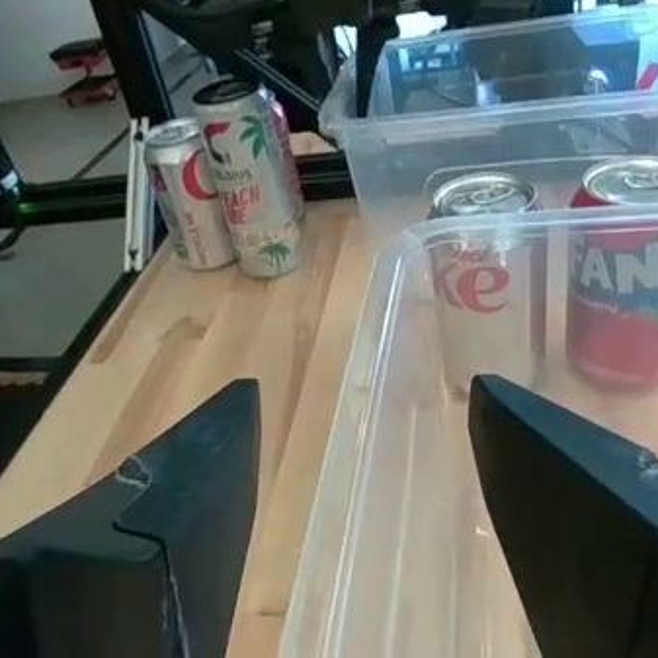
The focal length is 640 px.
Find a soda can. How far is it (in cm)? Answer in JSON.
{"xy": [231, 104], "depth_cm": 45.5}
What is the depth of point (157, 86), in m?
0.613
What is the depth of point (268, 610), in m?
0.303
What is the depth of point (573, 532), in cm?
7.9
